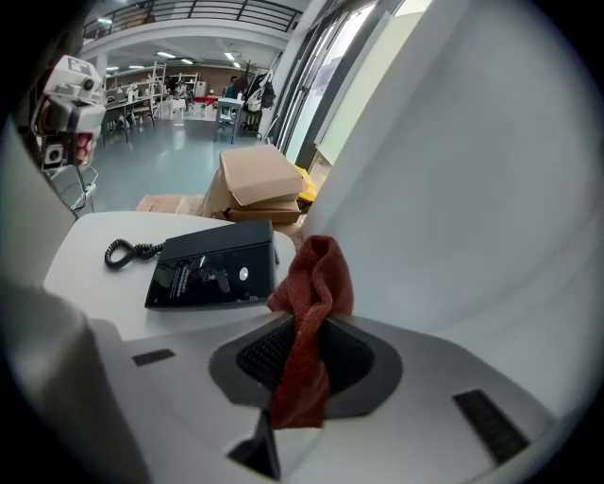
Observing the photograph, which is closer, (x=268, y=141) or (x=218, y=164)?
(x=218, y=164)

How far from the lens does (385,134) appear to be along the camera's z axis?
7.01 inches

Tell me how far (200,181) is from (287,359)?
2.046m

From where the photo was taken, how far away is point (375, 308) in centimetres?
20.8

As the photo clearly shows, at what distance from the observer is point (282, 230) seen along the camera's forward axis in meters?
0.426

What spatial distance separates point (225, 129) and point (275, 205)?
316.8cm

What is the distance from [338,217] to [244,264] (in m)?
0.206

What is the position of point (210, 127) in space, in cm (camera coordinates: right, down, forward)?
(-210.8, -257.7, 238.5)

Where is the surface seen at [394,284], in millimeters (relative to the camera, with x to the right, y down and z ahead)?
(132, 63, 183)

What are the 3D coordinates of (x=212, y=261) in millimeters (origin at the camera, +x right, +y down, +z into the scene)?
(-119, 27, 167)

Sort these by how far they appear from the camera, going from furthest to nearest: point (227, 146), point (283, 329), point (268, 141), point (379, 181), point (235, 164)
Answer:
point (268, 141) → point (227, 146) → point (235, 164) → point (379, 181) → point (283, 329)

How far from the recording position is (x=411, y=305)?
0.512 ft

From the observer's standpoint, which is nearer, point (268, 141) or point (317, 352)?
point (317, 352)

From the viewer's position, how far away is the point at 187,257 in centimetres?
17.1

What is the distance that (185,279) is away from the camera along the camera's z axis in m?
0.153

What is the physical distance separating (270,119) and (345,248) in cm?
352.7

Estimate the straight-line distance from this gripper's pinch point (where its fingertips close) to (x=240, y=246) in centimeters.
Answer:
11.6

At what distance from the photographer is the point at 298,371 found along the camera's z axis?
3.36 inches

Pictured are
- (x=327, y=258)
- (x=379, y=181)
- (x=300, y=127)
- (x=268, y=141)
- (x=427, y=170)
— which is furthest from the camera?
(x=268, y=141)

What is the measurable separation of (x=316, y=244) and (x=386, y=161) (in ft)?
0.612

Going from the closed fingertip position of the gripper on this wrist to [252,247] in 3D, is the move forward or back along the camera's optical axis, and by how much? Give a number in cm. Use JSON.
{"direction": "forward", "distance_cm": 7.1}

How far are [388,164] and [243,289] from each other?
26.2cm

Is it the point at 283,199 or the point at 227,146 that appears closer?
the point at 283,199

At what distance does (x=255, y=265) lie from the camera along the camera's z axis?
16.3cm

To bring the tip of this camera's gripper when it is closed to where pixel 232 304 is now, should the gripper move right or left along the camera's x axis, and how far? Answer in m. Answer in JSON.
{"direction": "left", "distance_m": 0.070}

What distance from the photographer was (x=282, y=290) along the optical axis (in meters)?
0.110

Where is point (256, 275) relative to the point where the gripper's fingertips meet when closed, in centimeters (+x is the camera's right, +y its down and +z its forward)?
(-4.7, -1.3, 4.8)
